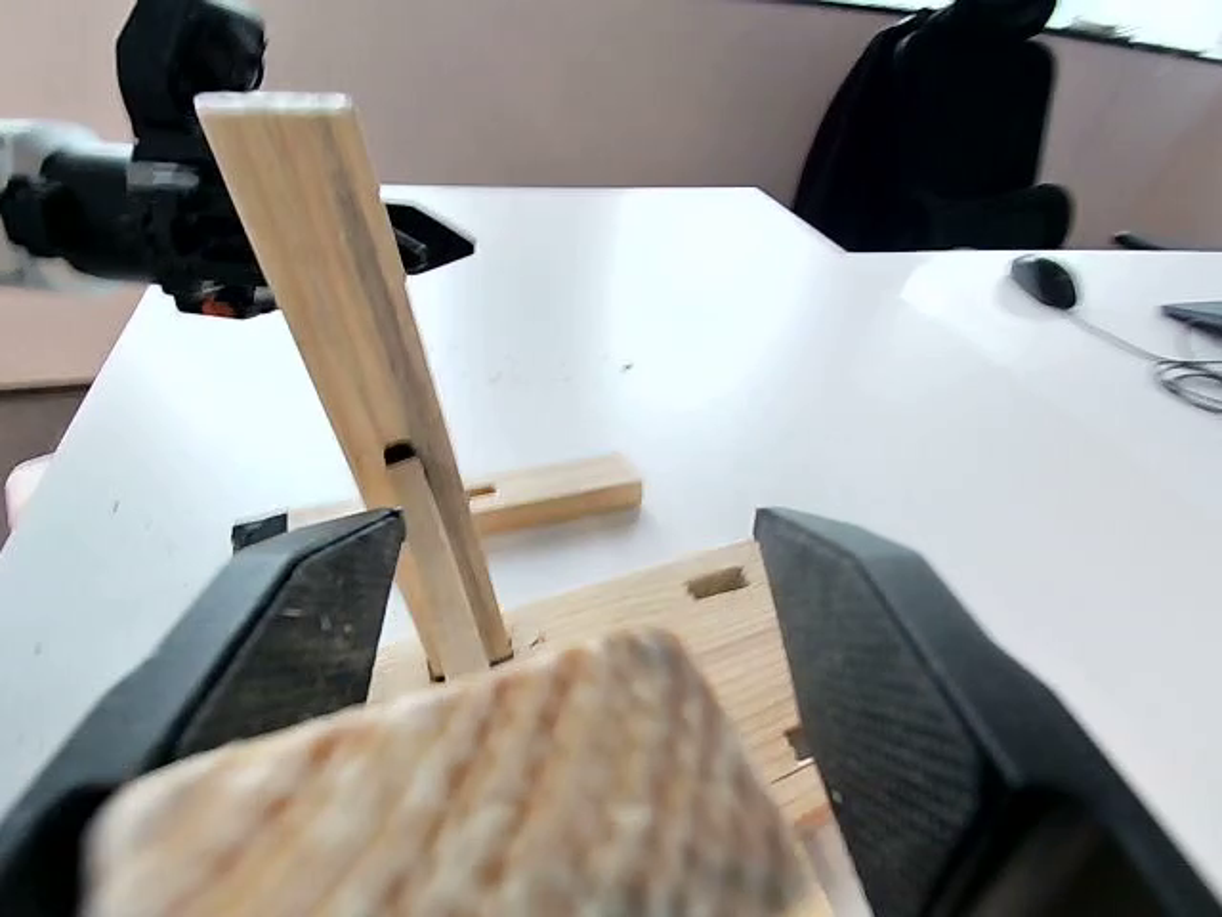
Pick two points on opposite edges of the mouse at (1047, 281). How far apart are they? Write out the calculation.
Actual span ≈ 8.5 cm
Endpoints: (1012, 263), (1077, 296)
Apparent span = √((1077 - 1012)² + (296 - 263)²) = 73 px
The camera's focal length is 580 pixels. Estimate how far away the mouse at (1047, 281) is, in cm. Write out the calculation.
Distance = focal length × actual span / apparent span = 580 × 8.5 / 73 = 67.5 cm
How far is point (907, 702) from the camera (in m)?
0.063
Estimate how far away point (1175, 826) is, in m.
0.259
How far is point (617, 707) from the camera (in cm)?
6.2
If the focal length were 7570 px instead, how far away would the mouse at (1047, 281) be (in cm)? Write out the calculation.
Distance = focal length × actual span / apparent span = 7570 × 8.5 / 73 = 881.4 cm
